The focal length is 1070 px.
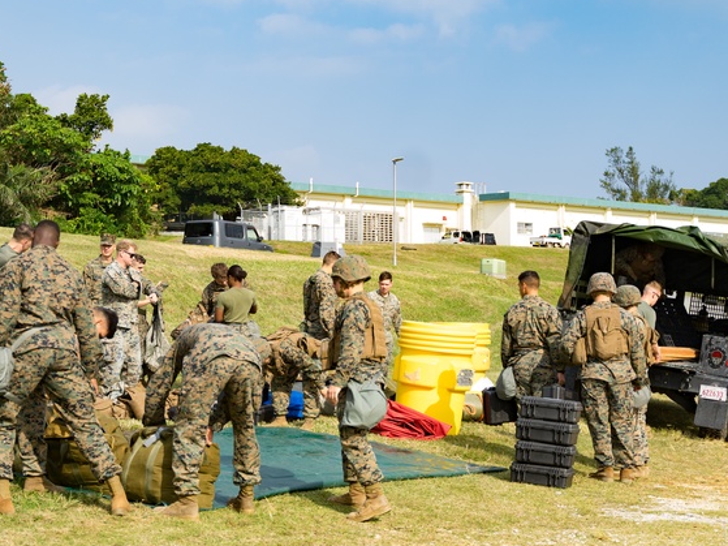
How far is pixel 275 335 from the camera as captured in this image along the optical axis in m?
12.6

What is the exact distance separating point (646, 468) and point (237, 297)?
180 inches

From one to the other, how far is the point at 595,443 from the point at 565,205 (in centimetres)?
7217

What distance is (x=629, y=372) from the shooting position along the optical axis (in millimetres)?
9952

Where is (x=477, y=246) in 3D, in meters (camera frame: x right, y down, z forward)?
(6.59, -1.52, 62.99)

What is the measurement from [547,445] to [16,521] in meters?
4.69

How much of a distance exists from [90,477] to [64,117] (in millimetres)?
33881

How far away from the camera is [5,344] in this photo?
6.94 m

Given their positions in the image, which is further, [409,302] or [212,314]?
[409,302]

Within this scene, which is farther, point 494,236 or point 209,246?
point 494,236

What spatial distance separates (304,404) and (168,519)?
16.9ft

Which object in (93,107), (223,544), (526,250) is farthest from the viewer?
(526,250)

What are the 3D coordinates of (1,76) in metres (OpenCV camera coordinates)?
(-13.30, -7.24, 38.41)

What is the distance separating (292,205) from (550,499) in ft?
182

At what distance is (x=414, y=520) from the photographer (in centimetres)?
768

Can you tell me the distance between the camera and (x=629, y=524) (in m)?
7.95

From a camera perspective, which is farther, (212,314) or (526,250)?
(526,250)

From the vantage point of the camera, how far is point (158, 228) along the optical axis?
47.5 metres

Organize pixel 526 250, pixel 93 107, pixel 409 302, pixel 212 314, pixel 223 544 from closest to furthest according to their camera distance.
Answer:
1. pixel 223 544
2. pixel 212 314
3. pixel 409 302
4. pixel 93 107
5. pixel 526 250

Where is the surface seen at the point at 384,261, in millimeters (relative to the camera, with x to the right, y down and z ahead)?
(872, -500, 45715)

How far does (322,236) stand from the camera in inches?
2345

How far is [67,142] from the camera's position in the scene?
1469 inches

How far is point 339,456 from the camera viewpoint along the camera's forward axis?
9.83 meters
